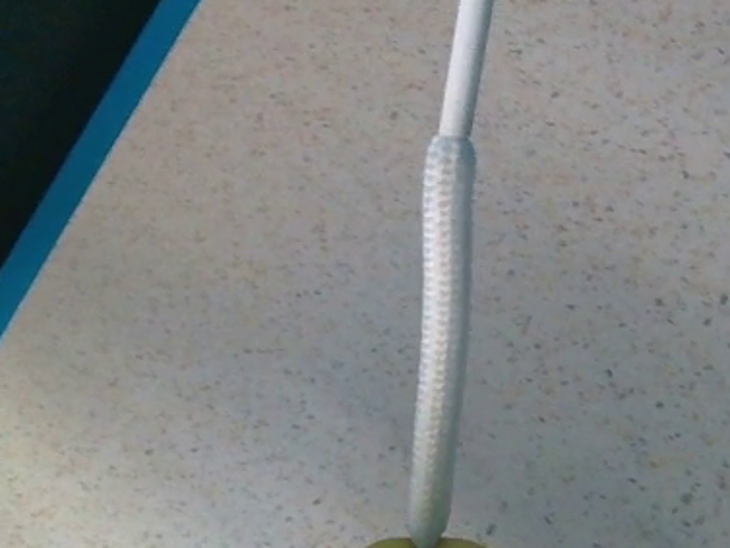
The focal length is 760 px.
### How far apart, point to point, are the surface at x=304, y=41 and the surface at x=624, y=452 (centimetres)? Answer in JSON.
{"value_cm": 32.7}

### How far apart, point to point, are the surface at x=20, y=277 and the surface at x=502, y=357 (centimetres)? Answer in JSON.
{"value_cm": 40.5}

### How far apart, point to point, are the surface at x=651, y=14 and the surface at x=291, y=181 (centimetres)? Answer in JSON.
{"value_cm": 22.0}

### From where the camera sits, does the surface at x=502, y=357 lie nearer than the surface at x=20, y=277? Answer in JSON.
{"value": true}

### In this picture, how far from the camera is the surface at x=651, y=14 (centimetres)? Answer in JSON.
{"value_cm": 37.0}

